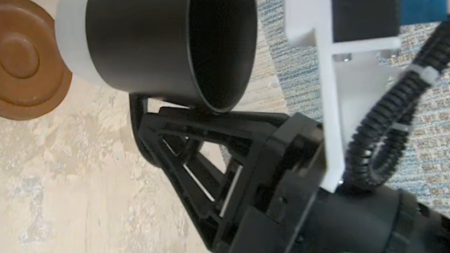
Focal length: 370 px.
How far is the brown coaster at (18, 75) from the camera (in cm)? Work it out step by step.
Actual size ≈ 10.9 cm
Opposite edges: (7, 118), (33, 1)
Size in pixels = √((33 − 7)² + (118 − 1)²) = 120 px
Depth = focal length × actual size / size in pixels = 370 × 10.9 / 120 = 33.6 cm
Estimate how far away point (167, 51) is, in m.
0.18
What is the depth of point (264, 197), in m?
0.17
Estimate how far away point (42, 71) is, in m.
0.35
